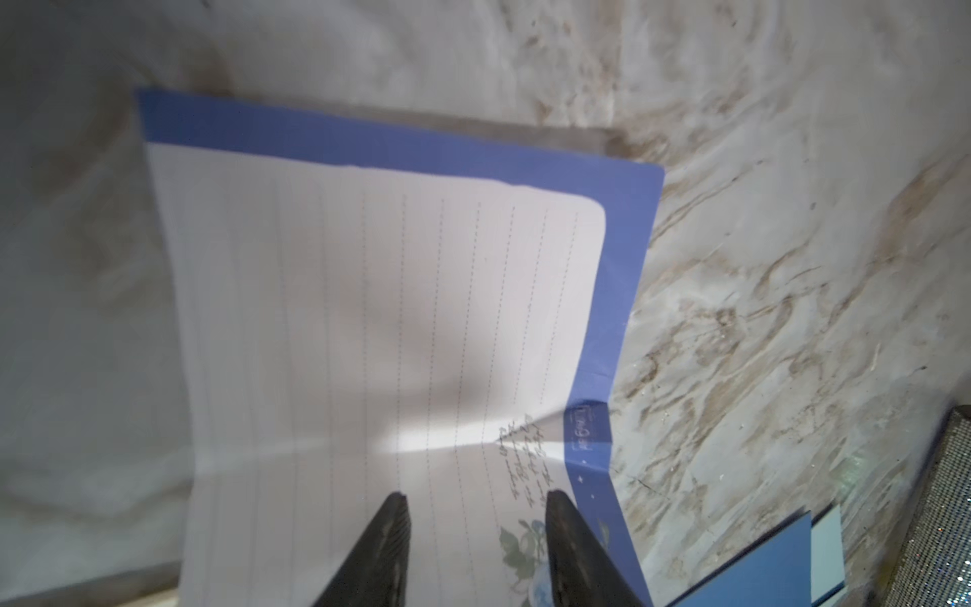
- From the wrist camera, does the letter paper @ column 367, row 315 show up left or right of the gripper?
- Left
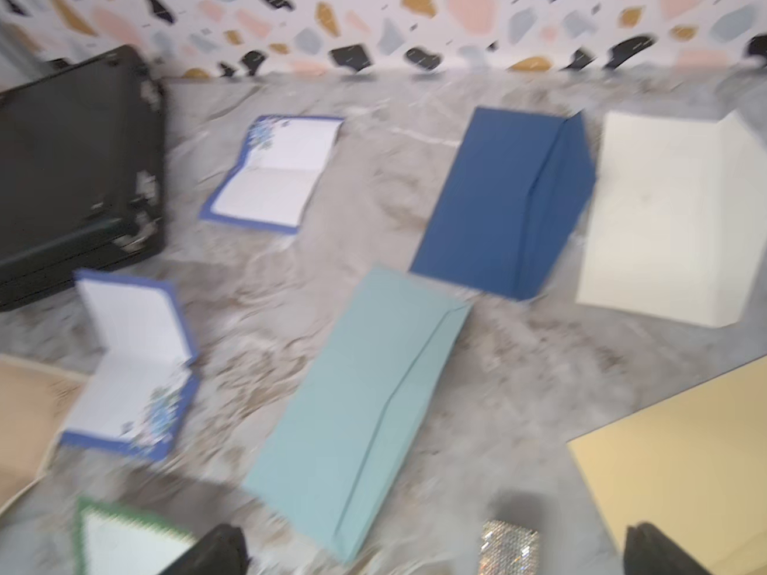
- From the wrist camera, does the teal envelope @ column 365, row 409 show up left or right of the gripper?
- Left
